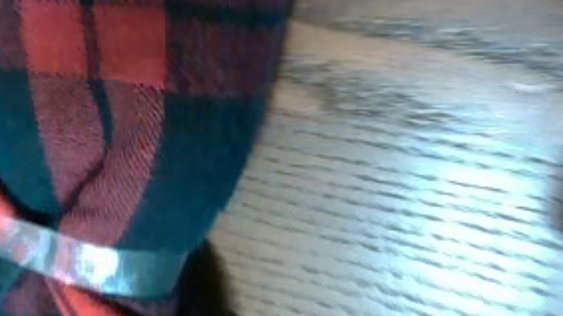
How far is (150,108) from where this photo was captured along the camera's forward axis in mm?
121

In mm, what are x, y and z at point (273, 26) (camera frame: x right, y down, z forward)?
(-2, -25, 127)

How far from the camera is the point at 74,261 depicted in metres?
0.136

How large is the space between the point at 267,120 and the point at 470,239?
0.155 ft

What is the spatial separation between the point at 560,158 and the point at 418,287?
3.9 cm

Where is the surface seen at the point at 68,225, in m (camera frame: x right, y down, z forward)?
(-0.046, 0.014, 0.133)

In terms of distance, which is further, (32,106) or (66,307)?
(66,307)

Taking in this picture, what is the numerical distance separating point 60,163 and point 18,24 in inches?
1.13

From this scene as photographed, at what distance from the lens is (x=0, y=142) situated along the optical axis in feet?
0.416

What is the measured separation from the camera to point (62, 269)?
0.137 m

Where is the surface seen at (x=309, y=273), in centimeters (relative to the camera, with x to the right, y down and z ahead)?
(0.6, 2.7, 15.2)

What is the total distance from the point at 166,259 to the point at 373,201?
0.046 meters

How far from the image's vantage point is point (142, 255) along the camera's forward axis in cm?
13.6

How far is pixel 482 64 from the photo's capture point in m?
0.122

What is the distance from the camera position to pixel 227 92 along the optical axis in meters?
0.126

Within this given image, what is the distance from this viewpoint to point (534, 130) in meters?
0.123

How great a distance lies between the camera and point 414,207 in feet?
0.448

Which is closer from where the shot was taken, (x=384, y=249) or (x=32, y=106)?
(x=32, y=106)

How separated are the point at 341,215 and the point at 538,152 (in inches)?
1.57
